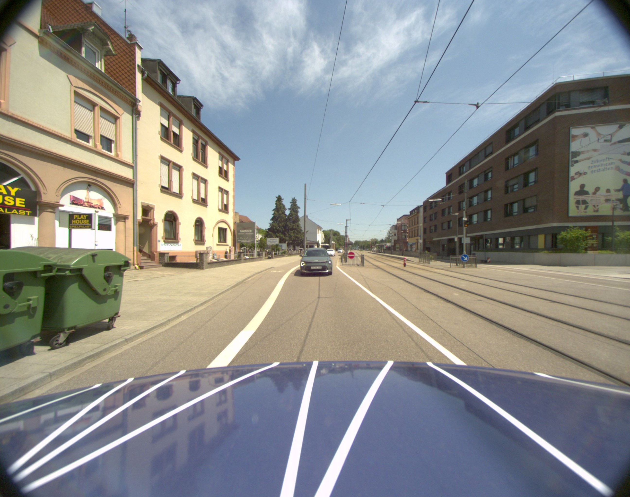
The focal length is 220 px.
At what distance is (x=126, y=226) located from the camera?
11.8 m

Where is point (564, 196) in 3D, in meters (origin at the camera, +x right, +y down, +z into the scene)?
(23.54, -5.15, 20.96)

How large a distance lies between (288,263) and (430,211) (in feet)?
151

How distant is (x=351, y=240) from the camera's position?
47412 millimetres

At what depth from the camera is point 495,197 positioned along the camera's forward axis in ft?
98.0

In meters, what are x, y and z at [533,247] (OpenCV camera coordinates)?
(23.37, -0.36, 23.82)

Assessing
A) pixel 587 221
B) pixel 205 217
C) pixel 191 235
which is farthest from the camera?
pixel 587 221

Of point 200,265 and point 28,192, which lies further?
point 200,265

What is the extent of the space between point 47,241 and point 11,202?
63.0 inches

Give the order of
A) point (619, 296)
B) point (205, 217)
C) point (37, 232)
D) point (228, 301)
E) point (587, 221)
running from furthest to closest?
point (587, 221) > point (205, 217) > point (37, 232) > point (619, 296) > point (228, 301)

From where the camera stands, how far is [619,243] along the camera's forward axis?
19065mm

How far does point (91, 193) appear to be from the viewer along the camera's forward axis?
10.3 m

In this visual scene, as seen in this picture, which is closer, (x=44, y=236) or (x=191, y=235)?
(x=44, y=236)

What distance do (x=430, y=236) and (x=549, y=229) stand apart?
111 ft

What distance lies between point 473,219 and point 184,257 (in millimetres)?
40620

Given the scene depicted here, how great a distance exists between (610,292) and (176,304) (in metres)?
15.4

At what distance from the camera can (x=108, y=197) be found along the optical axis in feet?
35.8

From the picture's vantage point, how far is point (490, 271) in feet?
50.9

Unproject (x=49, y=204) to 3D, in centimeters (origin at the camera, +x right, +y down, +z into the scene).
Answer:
(-1036, -179, 861)

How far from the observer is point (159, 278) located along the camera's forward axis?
10708 millimetres

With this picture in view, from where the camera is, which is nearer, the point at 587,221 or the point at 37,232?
the point at 37,232

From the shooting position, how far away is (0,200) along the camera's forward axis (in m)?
7.38

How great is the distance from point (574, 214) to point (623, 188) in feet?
13.6
